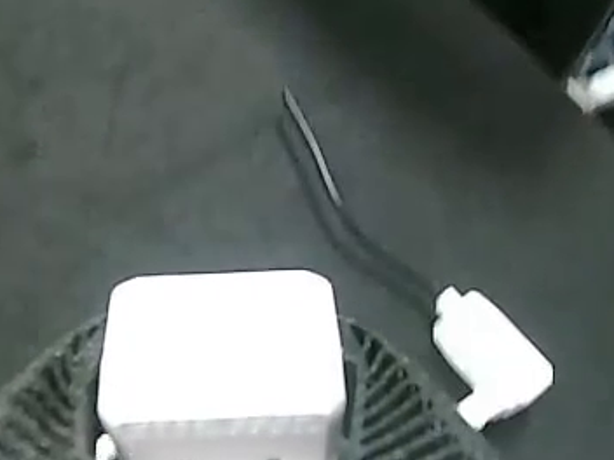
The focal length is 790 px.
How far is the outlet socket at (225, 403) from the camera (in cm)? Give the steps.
Real size ≈ 3.4 cm
Endpoints: (98, 409), (345, 399)
Apparent size = sqrt((345 - 98)^2 + (409 - 399)^2) = 247 px
Depth = focal length * real size / apparent size = 790 * 3.4 / 247 = 10.9 cm
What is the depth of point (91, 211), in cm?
36.7
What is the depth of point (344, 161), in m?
0.407
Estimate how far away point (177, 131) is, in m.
0.395
